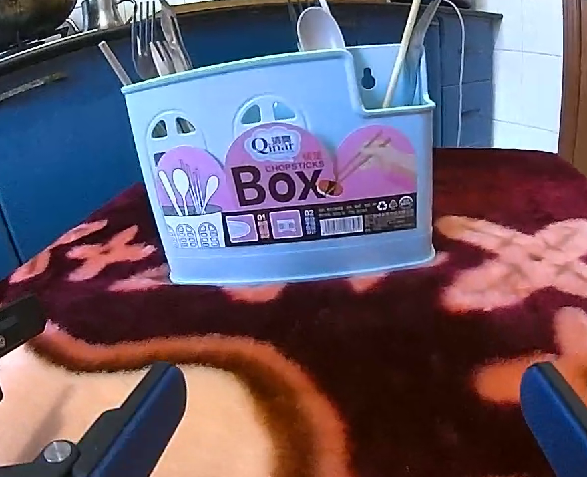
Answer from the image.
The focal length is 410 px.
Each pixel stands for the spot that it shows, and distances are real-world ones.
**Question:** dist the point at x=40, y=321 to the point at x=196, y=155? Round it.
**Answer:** 0.13m.

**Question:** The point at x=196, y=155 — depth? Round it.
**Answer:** 0.24m.

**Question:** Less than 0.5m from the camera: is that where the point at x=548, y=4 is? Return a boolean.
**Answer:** False

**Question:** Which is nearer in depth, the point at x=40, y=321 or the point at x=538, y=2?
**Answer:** The point at x=40, y=321.

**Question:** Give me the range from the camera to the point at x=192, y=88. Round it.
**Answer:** 0.22m.

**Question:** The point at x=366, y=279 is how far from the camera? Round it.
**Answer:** 0.24m.

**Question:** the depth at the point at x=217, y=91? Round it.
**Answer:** 0.22m.

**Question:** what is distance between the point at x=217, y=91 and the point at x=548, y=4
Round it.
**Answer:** 1.48m.

